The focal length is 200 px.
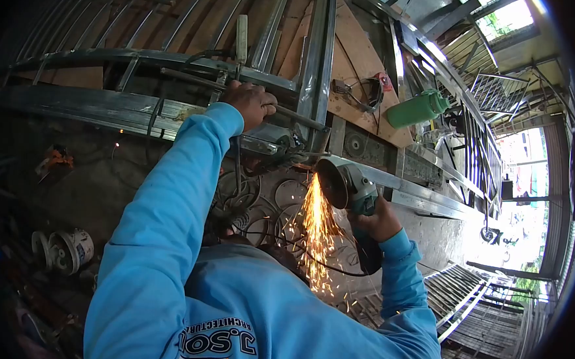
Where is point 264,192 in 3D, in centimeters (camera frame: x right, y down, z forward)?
(-14.0, 8.3, 124.3)

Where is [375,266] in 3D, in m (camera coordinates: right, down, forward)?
(0.193, 0.191, 0.381)

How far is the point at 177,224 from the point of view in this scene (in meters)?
0.217

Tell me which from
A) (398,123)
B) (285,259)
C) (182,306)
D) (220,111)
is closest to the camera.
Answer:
(182,306)

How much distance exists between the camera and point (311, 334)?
187 millimetres

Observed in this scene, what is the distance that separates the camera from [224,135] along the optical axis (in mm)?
292

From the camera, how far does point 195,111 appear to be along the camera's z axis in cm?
35.0

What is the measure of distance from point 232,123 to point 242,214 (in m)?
0.911

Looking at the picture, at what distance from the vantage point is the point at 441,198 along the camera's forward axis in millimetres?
771

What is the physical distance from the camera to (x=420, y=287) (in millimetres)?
312

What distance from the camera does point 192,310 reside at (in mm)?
181

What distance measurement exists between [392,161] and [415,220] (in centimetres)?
134.4

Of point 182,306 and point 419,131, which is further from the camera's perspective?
point 419,131

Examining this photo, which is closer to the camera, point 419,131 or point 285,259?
point 285,259

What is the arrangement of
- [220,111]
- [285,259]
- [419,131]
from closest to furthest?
[220,111] < [285,259] < [419,131]

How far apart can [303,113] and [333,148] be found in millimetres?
194

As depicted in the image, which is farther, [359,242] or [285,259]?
[285,259]

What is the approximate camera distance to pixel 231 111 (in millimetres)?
305

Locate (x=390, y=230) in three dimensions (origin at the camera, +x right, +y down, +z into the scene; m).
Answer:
(0.199, 0.098, 0.343)

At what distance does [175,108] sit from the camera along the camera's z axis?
0.339 meters

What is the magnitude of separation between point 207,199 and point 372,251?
0.333m

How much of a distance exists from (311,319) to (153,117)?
1.386 feet

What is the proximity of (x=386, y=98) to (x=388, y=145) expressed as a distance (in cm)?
18.6
